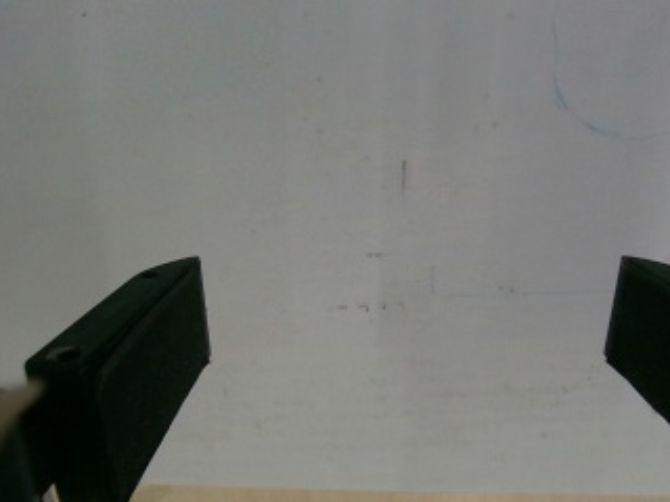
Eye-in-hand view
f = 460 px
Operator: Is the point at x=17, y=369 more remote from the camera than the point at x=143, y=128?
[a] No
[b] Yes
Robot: [b] Yes
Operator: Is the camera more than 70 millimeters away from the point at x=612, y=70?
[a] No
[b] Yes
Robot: [b] Yes
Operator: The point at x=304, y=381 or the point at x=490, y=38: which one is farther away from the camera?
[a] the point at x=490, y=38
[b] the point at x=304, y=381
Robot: [b] the point at x=304, y=381
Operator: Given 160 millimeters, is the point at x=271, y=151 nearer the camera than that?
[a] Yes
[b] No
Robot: [b] No
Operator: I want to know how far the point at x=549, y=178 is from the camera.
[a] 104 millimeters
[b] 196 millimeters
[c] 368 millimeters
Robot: [b] 196 millimeters
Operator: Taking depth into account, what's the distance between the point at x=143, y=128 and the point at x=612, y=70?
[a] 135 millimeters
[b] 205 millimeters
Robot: [b] 205 millimeters
